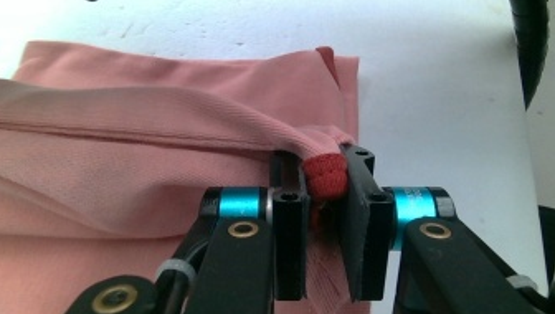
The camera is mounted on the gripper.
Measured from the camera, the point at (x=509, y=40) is twenty-three centimetres away.
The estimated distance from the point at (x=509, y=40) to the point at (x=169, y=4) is twenty-two centimetres.
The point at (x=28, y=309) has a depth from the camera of twelve centimetres.
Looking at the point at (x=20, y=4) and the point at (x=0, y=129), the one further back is the point at (x=20, y=4).
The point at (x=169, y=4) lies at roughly twenty-four centimetres from the camera.
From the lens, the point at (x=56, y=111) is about twelve centimetres away.
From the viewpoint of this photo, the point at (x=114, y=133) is twelve centimetres away.
